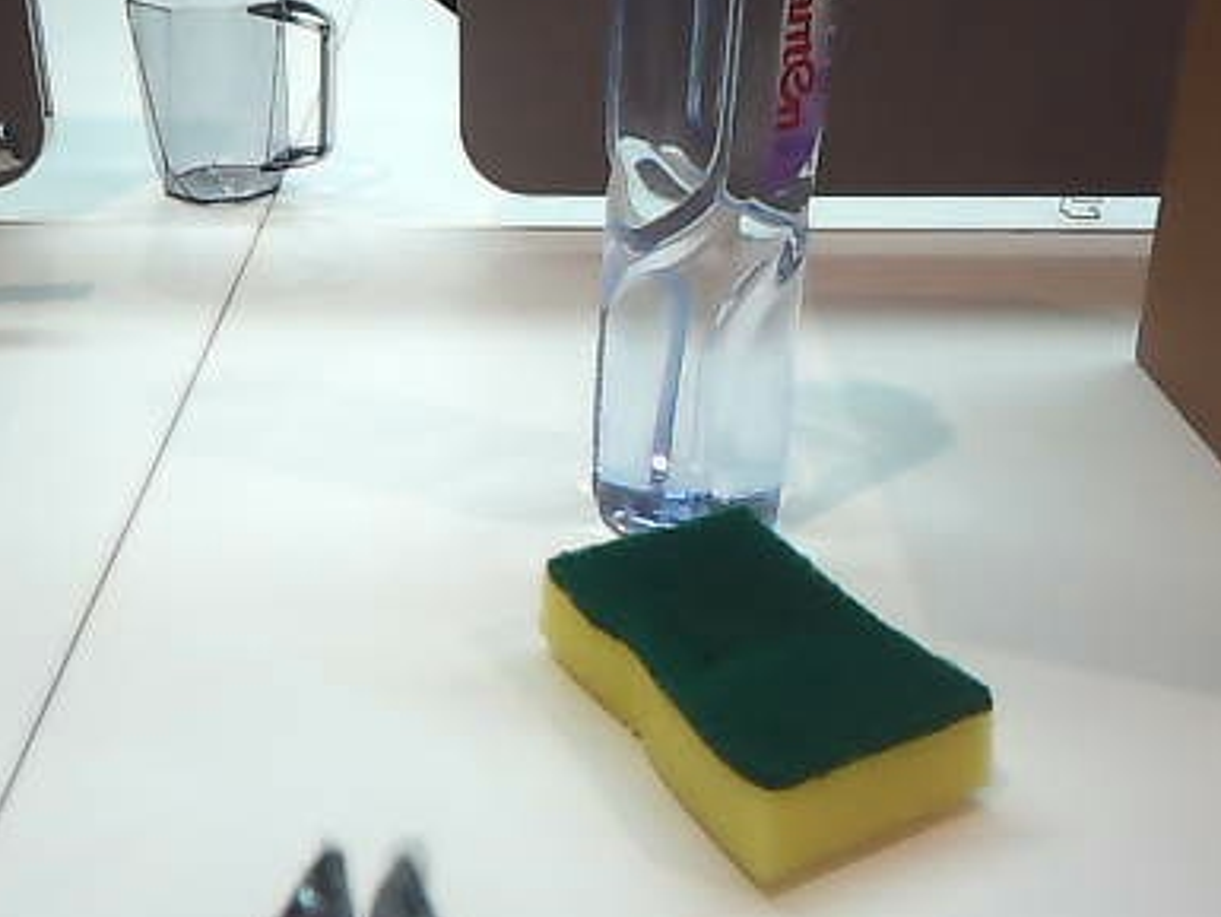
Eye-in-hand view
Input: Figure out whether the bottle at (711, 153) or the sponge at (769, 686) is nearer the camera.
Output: the sponge
